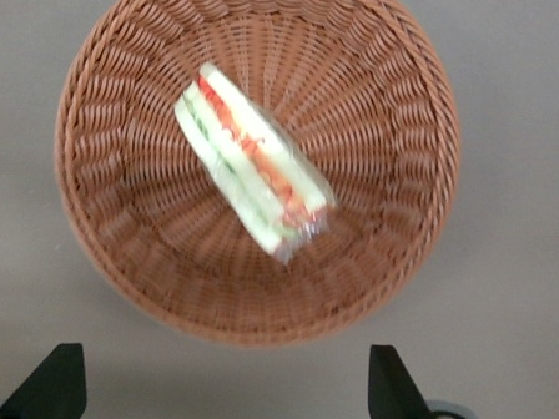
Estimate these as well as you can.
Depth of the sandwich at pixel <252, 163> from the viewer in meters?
The distance between the lens and the sandwich at pixel <252, 163> is 0.303 m.
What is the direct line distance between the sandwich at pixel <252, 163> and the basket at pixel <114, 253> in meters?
As the crow flies, the sandwich at pixel <252, 163> to the basket at pixel <114, 253> is 0.146 m.
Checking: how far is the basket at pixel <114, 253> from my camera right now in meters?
Along the camera's viewing axis, the basket at pixel <114, 253> is 0.373 m out.
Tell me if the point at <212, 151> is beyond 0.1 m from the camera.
yes
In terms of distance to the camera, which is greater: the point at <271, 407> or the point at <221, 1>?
Between the point at <271, 407> and the point at <221, 1>, the greater distance from the camera belongs to the point at <271, 407>.
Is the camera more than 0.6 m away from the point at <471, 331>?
no
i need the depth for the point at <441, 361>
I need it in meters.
The estimated depth of the point at <441, 361> from the camera is 0.460 m.
